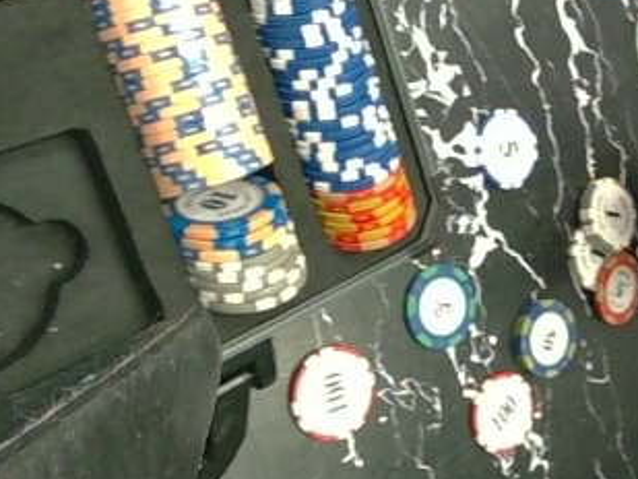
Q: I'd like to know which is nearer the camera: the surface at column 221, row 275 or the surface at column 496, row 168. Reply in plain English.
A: In this photo, of the surface at column 221, row 275 and the surface at column 496, row 168, the one closer to the camera is the surface at column 221, row 275.
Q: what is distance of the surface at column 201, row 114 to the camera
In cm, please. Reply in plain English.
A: Relative to the camera, the surface at column 201, row 114 sits at a depth of 28cm.
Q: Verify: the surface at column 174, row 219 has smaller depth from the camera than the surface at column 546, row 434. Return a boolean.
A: true
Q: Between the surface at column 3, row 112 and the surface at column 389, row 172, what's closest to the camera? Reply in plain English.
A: Of the two, the surface at column 3, row 112 and the surface at column 389, row 172, the one nearest the camera is the surface at column 3, row 112.
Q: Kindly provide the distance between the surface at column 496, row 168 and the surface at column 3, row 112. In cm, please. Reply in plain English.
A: Measured in 3D, the distance from the surface at column 496, row 168 to the surface at column 3, row 112 is 24cm.
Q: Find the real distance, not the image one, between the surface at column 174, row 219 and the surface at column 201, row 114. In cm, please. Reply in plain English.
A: The segment joining the surface at column 174, row 219 and the surface at column 201, row 114 has a length of 4cm.
